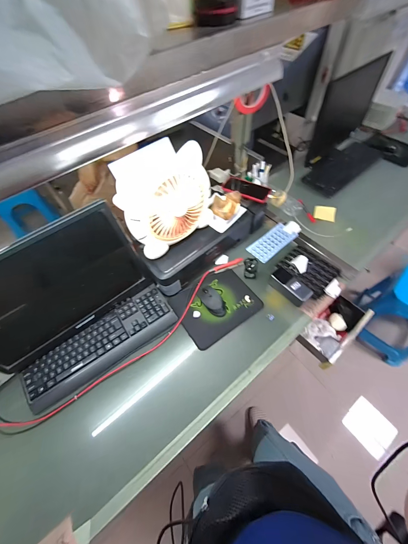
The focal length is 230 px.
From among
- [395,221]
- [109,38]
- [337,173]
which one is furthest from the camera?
[395,221]

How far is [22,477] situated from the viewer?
53.7cm

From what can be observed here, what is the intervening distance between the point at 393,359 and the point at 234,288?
1.144m

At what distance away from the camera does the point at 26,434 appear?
0.571 m

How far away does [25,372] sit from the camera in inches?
23.55

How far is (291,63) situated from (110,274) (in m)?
1.508

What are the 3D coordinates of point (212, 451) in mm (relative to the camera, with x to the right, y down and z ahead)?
(43, 856, 1074)

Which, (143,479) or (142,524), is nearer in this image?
(143,479)

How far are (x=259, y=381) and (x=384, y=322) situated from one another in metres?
0.902

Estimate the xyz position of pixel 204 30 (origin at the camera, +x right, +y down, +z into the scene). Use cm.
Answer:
(0.1, -34.5, 32.2)

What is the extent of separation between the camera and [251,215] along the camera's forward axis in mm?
795

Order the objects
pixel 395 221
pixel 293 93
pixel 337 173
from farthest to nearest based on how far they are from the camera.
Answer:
pixel 293 93 → pixel 395 221 → pixel 337 173

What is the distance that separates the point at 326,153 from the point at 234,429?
140.6cm

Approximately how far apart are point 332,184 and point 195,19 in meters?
0.921

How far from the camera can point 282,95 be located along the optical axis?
1.375m

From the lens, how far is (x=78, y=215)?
0.478 meters

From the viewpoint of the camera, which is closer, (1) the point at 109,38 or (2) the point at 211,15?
(1) the point at 109,38

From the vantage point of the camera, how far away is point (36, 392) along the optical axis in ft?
1.909

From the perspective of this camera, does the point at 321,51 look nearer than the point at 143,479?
No

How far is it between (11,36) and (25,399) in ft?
2.358

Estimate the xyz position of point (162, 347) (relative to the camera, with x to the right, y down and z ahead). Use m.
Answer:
(-0.127, 0.231, 0.688)

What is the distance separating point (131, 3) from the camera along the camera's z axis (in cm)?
18.4

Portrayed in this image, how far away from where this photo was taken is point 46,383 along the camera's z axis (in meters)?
0.593
